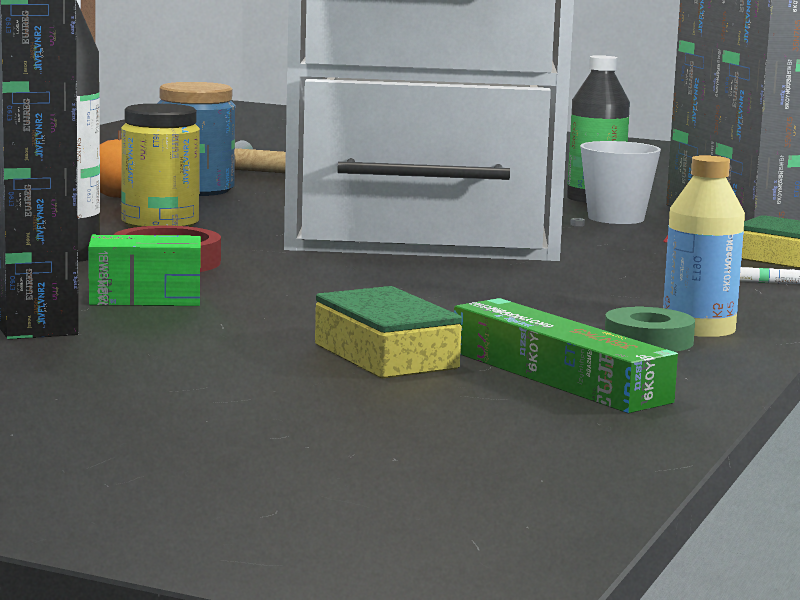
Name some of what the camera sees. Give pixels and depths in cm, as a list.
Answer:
- bottle (596, 118): 202.7 cm
- box (144, 270): 152.8 cm

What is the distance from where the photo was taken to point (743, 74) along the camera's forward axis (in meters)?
1.881

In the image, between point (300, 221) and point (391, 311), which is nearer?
point (391, 311)

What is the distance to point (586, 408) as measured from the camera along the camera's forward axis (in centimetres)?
129.4

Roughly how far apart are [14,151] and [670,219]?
0.519m

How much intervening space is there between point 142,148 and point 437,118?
297 mm

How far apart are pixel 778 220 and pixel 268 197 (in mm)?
553

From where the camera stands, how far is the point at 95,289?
1527mm

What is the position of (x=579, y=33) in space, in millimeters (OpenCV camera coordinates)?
(519, -771, 5400)

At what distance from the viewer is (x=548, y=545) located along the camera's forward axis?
103.7cm

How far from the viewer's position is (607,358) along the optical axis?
129.4cm

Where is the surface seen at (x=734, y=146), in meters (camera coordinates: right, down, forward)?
(0.341, -0.157, 1.905)

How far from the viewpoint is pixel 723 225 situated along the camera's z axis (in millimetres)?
1478

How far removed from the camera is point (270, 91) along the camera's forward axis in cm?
478.7

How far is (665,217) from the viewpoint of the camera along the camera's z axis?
78.07 inches

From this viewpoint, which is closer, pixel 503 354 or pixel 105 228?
pixel 503 354

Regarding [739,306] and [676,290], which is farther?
[739,306]

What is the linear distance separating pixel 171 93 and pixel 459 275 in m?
0.472
